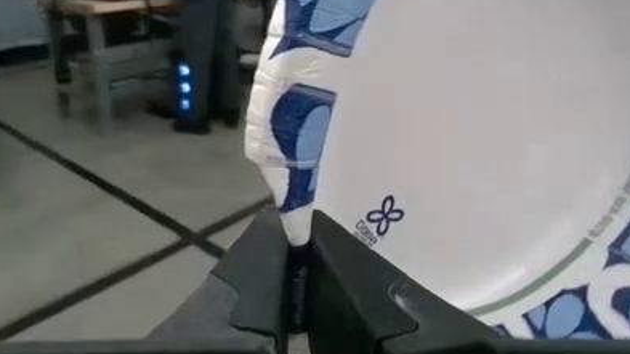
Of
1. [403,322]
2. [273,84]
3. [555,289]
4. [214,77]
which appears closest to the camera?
[403,322]

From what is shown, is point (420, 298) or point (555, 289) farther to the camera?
point (555, 289)

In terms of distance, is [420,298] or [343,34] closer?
[420,298]

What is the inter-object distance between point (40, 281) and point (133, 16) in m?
1.582

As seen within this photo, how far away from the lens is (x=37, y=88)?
3589 millimetres

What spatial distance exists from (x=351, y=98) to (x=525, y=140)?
69 millimetres

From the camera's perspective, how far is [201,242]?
1.966m

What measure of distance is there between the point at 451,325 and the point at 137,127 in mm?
3137

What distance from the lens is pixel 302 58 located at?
92 millimetres

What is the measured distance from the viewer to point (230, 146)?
2.800m

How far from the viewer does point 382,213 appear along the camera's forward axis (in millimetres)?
152

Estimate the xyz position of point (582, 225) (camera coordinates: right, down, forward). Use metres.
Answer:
(0.088, 0.016, 0.187)

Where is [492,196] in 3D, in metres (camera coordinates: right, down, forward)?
(0.056, 0.006, 0.174)

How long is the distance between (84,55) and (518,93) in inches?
116.40

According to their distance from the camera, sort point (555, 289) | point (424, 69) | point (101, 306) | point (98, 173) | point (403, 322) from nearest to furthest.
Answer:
point (403, 322), point (424, 69), point (555, 289), point (101, 306), point (98, 173)

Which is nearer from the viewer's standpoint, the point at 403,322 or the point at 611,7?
the point at 403,322

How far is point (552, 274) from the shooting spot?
0.605 feet

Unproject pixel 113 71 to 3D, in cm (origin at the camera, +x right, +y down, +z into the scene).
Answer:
(-109.2, -57.1, 266.1)

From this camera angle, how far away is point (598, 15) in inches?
6.60

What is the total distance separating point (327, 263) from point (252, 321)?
0.85 inches

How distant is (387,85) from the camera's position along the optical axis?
142 mm

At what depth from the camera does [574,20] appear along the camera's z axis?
16.6 cm

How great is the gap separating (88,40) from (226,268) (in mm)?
2781
